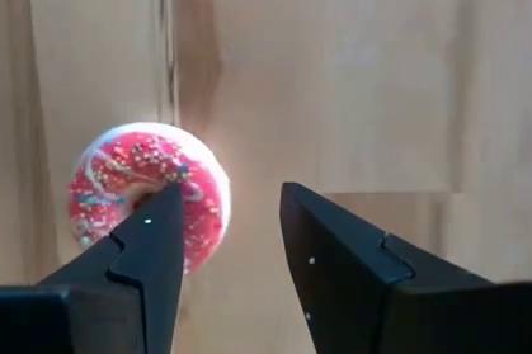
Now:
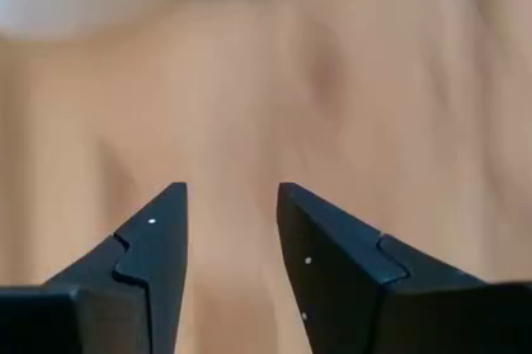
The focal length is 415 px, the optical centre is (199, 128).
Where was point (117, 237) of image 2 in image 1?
on the gripper
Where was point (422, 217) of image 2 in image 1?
out of view
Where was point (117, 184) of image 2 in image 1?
[211, 19]
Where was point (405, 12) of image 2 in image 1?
out of view
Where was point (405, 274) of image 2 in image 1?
on the gripper
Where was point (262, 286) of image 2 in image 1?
[451, 179]
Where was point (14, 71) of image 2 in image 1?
out of view
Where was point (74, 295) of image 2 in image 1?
on the gripper
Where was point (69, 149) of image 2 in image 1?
out of view
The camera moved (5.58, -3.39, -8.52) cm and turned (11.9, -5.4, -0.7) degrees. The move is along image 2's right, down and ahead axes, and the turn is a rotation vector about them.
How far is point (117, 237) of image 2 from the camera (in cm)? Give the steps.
Match in image 1: it moves with the camera, so can't triangulate
Depth ≈ 7.3 cm
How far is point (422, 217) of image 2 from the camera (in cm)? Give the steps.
Match in image 1: out of view, so can't triangulate
Depth ≈ 18.3 cm
